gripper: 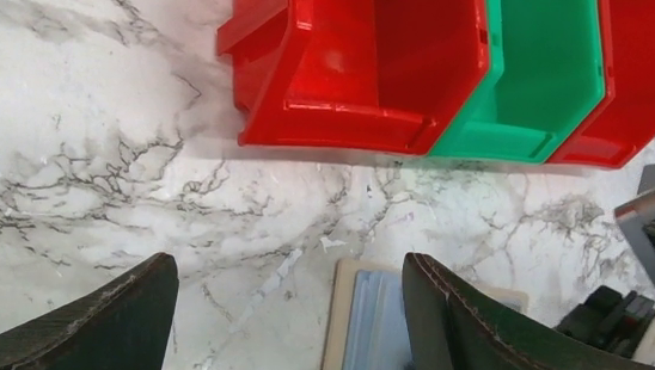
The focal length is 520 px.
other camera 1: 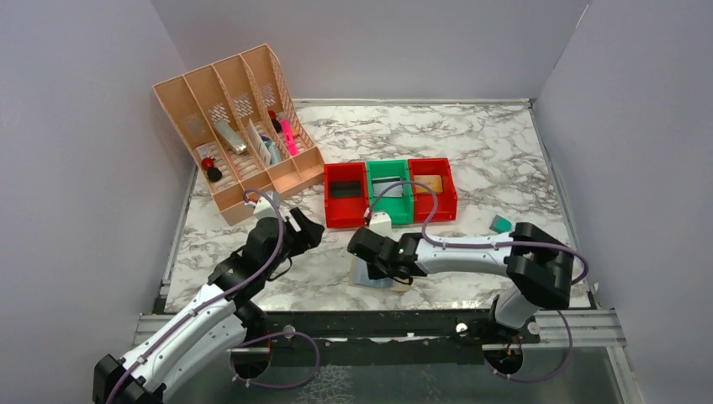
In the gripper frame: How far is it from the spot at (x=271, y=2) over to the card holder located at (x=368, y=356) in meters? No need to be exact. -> about 0.20 m
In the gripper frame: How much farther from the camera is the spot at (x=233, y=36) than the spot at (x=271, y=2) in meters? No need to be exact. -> about 0.03 m
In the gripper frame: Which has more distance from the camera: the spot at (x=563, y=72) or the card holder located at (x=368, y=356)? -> the spot at (x=563, y=72)
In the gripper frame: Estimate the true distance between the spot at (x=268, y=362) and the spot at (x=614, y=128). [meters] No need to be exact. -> about 0.35 m
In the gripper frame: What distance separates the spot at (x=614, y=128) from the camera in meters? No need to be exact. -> about 0.44 m
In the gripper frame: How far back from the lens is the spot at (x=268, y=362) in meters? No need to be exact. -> about 0.27 m
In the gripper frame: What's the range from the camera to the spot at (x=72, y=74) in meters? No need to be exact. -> about 0.23 m
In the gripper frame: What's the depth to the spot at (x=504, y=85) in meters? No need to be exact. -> about 0.39 m
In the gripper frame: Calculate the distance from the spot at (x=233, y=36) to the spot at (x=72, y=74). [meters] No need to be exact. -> about 0.08 m
